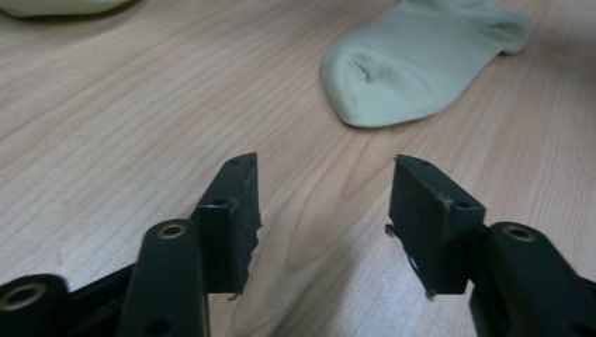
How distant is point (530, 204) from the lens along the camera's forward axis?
0.14 metres

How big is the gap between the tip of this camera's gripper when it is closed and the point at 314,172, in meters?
0.02

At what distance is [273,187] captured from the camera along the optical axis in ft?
0.42

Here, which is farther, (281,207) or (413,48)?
(413,48)

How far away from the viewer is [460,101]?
0.18m

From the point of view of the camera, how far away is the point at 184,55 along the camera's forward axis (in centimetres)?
16.1

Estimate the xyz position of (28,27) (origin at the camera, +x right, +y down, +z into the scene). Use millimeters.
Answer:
(-136, -72, 153)

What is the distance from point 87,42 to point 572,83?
0.30 m

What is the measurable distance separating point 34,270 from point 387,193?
0.13 meters

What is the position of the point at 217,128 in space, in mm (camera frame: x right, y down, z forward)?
(-37, -18, 139)

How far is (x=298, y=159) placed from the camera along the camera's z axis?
0.14 m

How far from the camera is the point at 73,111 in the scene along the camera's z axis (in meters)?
0.13

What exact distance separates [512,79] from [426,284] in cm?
18.9

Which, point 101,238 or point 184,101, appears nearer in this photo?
point 101,238

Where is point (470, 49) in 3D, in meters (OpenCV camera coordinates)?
(0.118, -0.082, 0.208)

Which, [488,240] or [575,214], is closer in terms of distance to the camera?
[488,240]

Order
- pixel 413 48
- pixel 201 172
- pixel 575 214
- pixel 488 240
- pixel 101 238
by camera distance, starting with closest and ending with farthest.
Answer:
pixel 488 240
pixel 101 238
pixel 201 172
pixel 575 214
pixel 413 48

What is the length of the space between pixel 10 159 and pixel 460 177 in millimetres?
190

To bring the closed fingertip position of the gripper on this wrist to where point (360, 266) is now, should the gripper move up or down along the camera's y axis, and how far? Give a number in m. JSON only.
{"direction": "down", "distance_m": 0.029}

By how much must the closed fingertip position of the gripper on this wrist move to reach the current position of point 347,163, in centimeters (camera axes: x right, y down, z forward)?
(1.3, -1.0, 2.7)

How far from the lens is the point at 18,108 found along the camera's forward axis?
127 mm

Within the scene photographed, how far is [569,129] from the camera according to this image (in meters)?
0.18

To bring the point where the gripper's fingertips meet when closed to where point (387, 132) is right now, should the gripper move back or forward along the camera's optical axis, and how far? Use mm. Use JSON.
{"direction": "forward", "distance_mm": 42}

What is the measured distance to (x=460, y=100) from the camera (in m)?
0.18

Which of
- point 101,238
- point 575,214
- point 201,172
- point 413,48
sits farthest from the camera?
point 413,48

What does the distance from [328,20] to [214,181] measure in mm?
167

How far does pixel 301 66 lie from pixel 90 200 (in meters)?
0.12
